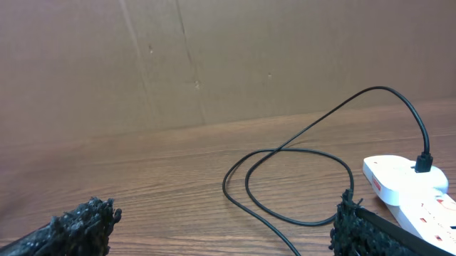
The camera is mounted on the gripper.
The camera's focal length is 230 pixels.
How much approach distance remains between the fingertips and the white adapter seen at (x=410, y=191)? 13.9 centimeters
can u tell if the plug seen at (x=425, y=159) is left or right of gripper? Right
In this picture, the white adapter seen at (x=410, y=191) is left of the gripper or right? Right
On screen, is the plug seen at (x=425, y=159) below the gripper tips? No
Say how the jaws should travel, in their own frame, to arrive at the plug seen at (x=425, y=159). Right: 22.9 centimeters, down: 7.3 centimeters, forward: 15.5 centimeters
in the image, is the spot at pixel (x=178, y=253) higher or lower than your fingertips Lower
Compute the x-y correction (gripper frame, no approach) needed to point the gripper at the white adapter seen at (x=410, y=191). Right: 21.2 centimeters, down: 10.6 centimeters
